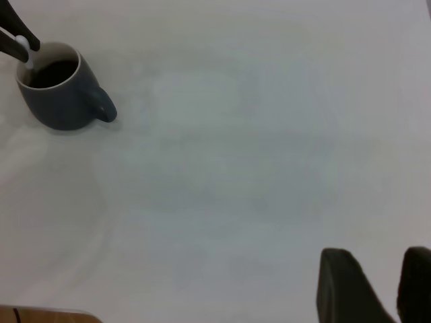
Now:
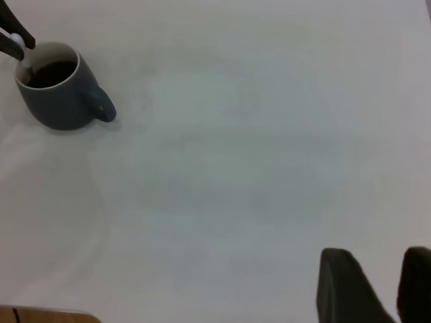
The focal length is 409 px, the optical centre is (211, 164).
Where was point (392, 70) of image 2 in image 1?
[393, 70]
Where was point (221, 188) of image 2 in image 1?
[222, 188]
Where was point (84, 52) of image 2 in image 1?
[85, 53]
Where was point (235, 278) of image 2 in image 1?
[235, 278]
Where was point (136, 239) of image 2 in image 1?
[137, 239]
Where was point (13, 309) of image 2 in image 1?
[13, 309]
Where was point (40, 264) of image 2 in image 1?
[41, 263]
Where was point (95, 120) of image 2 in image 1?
[95, 120]
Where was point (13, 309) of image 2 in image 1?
[14, 309]
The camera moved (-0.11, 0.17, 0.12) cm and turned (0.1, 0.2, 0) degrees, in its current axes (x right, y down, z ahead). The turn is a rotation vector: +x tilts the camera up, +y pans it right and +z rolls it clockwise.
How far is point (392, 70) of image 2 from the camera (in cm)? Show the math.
Match in image 1: (393, 70)
Lens distortion: small
Without the rotation = (393, 70) rotated by (-0.1, -0.2, 0) degrees = (391, 71)
Parallax in x = 391 - 392 = -1 px, too small to triangulate
Estimated depth ≈ 70.0 cm
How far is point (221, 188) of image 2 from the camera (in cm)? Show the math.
Match in image 1: (222, 188)
Lens distortion: small
Without the rotation = (222, 188) rotated by (-0.1, -0.2, 0) degrees = (221, 189)
Parallax in y = 189 - 188 = 1 px, too small to triangulate
Estimated depth ≈ 58.9 cm
